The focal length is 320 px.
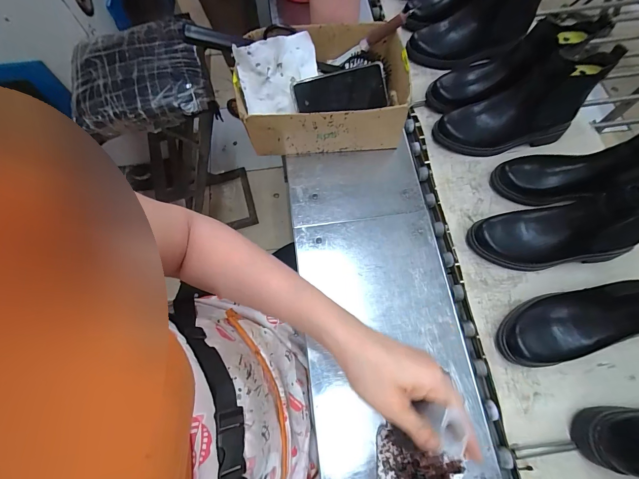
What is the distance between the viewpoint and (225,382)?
326mm

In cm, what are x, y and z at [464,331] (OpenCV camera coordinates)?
(22.7, 14.5, 50.0)

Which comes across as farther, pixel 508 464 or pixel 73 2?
pixel 73 2

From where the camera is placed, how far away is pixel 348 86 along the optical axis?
0.560 m

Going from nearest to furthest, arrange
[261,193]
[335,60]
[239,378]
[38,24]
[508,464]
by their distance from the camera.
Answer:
[239,378]
[508,464]
[335,60]
[38,24]
[261,193]

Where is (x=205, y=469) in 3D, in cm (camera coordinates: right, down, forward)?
(-9.5, 19.1, 26.3)

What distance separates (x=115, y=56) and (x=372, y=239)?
2.329 feet

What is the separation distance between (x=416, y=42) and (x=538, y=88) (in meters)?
0.273

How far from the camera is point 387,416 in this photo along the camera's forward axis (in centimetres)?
25.0

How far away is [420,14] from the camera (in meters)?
0.710

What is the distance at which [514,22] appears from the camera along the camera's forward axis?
627 millimetres

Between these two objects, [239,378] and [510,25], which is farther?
[510,25]

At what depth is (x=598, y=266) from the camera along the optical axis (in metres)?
0.527

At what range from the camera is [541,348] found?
0.445 meters

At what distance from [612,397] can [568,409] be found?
6.8 centimetres

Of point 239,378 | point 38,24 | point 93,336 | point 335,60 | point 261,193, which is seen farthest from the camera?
point 261,193

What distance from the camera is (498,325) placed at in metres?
0.498

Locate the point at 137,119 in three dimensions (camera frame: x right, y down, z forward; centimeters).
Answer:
(-39.7, -26.2, 69.5)

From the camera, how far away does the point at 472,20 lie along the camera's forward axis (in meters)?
0.650

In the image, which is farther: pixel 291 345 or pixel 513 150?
pixel 513 150

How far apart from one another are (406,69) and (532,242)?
342 millimetres

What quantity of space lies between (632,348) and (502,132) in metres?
0.396

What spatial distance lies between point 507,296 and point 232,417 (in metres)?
0.448
